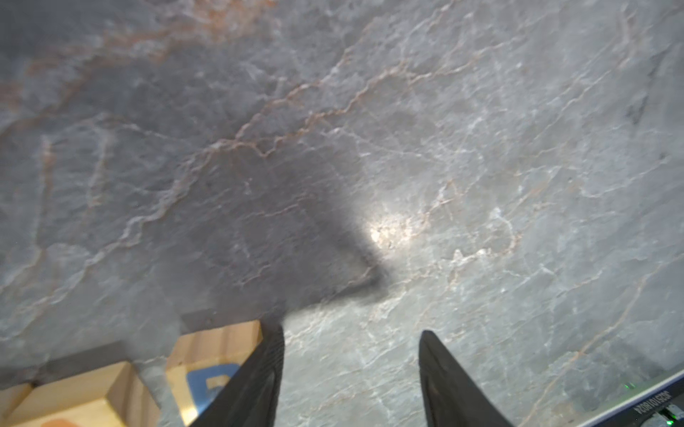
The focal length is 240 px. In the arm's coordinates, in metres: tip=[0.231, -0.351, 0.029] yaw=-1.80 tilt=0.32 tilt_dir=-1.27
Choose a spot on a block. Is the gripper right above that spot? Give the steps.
Block: at (210, 353)
Going straight down, the gripper lands at: (336, 320)
Offset right in the picture ≈ -0.048 m
Offset up in the picture ≈ 0.007 m (measured in the arm's xy plane; from this camera angle, the point appears below the landing spot)
Picture right, in the arm's axes = (cos(yaw), sin(yaw)) = (cos(-1.80), sin(-1.80)) = (-0.227, -0.974)
Picture up, in the arm's axes = (-sin(yaw), cos(yaw)) = (0.974, -0.227)
Move = offset right · picture right + offset up · picture up = -0.048 · (-0.227, -0.974) + 0.007 · (0.974, -0.227) = (0.018, 0.045) m
Goal = tip + move = (0.231, -0.351) + (0.018, 0.045) = (0.249, -0.306) m
Distance to move = √(0.018² + 0.045²) = 0.048 m
Lined up (within 0.02 m)? 0.048 ≥ 0.02, so no
